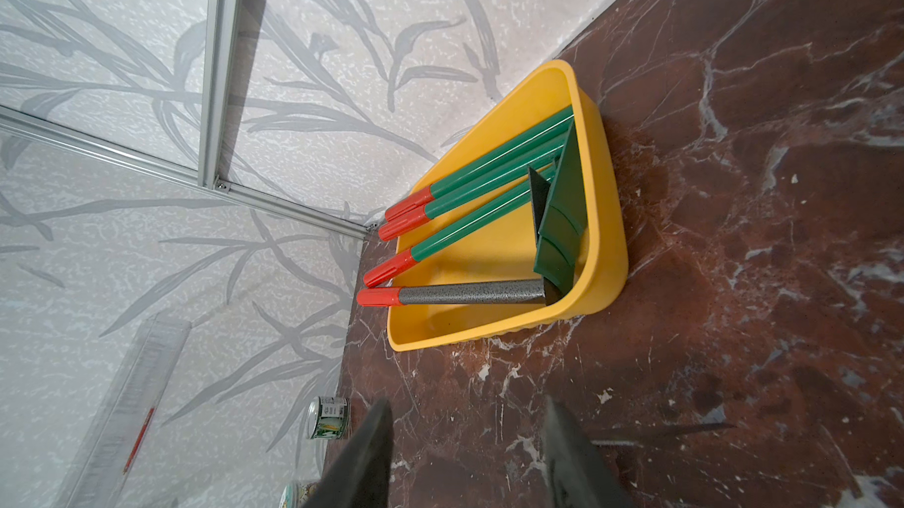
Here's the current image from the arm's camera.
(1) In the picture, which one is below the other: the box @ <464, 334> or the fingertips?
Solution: the fingertips
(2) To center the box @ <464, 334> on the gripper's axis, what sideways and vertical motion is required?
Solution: 0.3 cm to the left, 15.3 cm down
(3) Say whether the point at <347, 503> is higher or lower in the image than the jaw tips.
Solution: lower
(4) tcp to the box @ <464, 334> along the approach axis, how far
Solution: 18.7 cm
